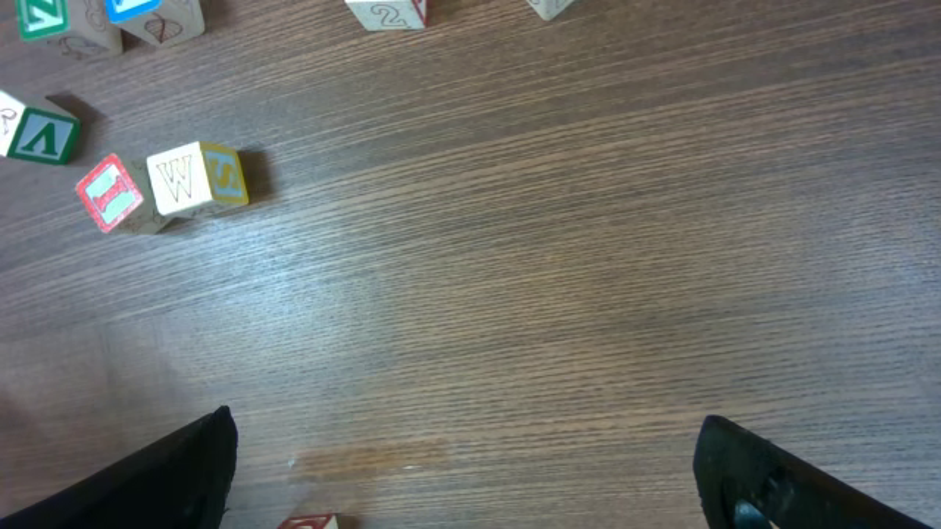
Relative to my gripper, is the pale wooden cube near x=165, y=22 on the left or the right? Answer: Left.
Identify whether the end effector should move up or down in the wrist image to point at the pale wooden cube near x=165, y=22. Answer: Up.
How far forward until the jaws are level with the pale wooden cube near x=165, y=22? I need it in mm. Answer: Roughly 194 millimeters.
